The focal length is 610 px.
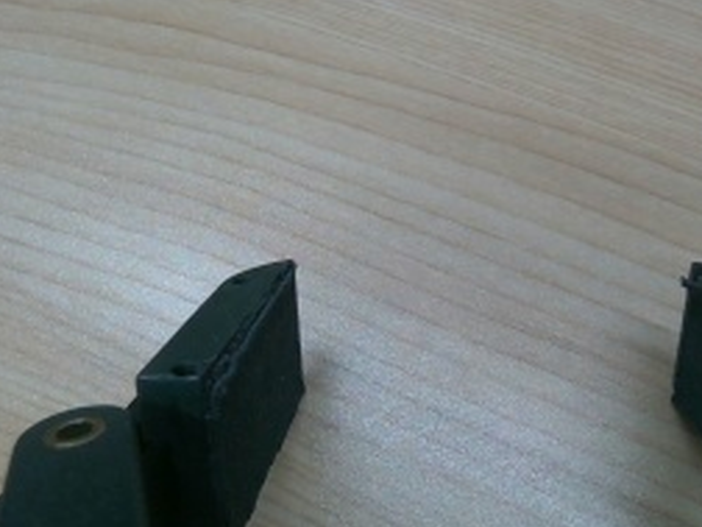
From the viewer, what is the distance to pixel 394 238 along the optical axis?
12.1 centimetres

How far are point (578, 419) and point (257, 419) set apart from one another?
0.179 feet

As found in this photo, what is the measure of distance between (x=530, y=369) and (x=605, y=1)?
0.338 ft

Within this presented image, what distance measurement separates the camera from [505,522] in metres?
0.092

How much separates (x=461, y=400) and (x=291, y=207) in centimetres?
5.3

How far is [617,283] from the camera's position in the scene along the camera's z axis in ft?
0.359

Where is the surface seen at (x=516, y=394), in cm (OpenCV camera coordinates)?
(2.9, 2.3, 10.2)

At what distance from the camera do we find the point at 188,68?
0.152m

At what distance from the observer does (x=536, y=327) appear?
10.7cm

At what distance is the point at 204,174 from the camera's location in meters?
0.134

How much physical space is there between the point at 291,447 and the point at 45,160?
3.39 inches

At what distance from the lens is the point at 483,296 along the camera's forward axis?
0.112m

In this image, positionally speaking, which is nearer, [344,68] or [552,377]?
[552,377]

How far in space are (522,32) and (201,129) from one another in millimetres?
80

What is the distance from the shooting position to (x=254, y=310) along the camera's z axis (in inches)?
3.11

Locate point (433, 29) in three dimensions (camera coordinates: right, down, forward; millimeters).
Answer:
(21, -58, 149)

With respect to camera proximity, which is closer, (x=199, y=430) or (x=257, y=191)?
(x=199, y=430)

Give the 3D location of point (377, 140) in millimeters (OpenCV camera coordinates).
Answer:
(6, -27, 134)

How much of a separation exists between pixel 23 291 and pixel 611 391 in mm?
111

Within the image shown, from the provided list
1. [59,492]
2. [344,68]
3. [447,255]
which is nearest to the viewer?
[59,492]

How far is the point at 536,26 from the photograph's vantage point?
0.146 meters

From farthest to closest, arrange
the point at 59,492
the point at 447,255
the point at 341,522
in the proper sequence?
the point at 447,255, the point at 341,522, the point at 59,492
